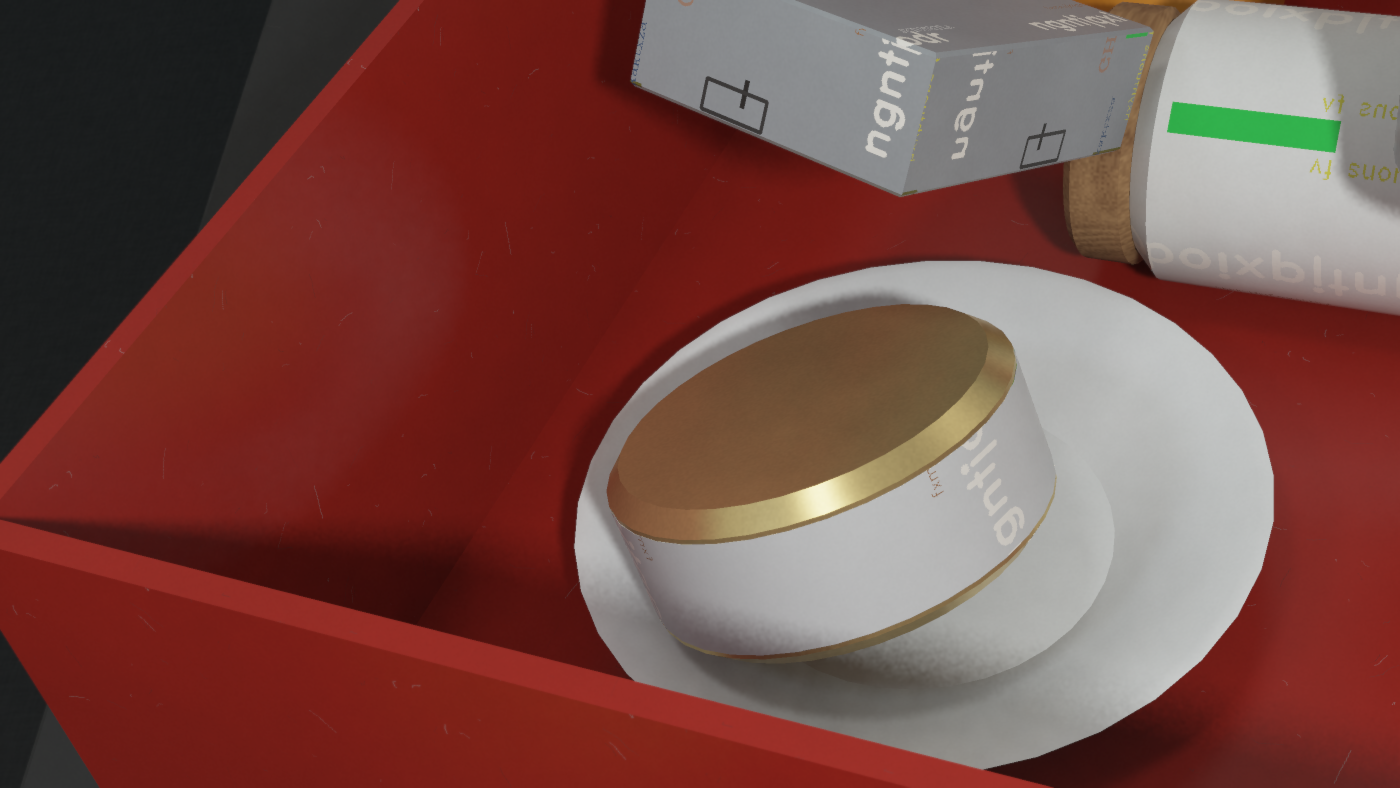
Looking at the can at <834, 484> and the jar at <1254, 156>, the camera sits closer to the can.
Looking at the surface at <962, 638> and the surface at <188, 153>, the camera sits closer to the surface at <962, 638>.
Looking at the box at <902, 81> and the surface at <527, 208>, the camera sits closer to the box at <902, 81>.
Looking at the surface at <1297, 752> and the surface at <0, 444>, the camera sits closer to the surface at <1297, 752>.
